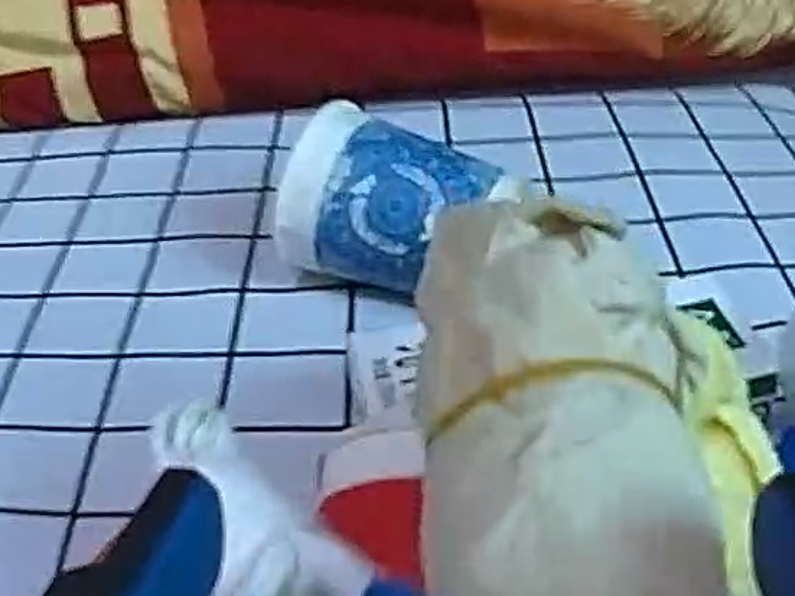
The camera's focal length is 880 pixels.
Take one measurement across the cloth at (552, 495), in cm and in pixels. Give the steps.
Physical span ≈ 4.6 cm
Edges: (421, 526), (705, 460)
Apparent span = √((705 − 421)² + (526 − 460)²) = 292 px
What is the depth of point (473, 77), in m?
0.504
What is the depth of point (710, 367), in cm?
18.2
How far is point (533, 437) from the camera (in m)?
0.130
